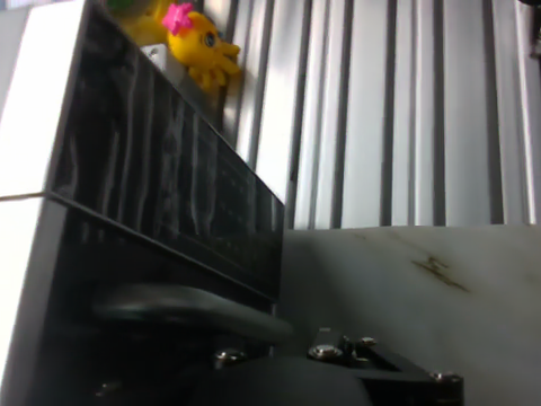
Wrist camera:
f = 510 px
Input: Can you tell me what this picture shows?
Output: A tilted close-up of a glossy black-fronted appliance with a bright yellow figure on top, beside a marble-look surface and a ribbed silvery wall, with dark gripper parts at the bottom.
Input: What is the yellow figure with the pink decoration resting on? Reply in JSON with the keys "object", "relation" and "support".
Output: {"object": "yellow figure", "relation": "on top of", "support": "black-fronted appliance"}
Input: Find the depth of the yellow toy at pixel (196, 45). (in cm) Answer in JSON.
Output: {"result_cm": 45.9}
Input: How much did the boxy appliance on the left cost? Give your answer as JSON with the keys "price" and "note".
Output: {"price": null, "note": "The photo doesn't show what it cost, so I can't tell."}
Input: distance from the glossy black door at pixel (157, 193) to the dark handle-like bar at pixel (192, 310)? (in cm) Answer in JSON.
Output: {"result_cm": 5.4}
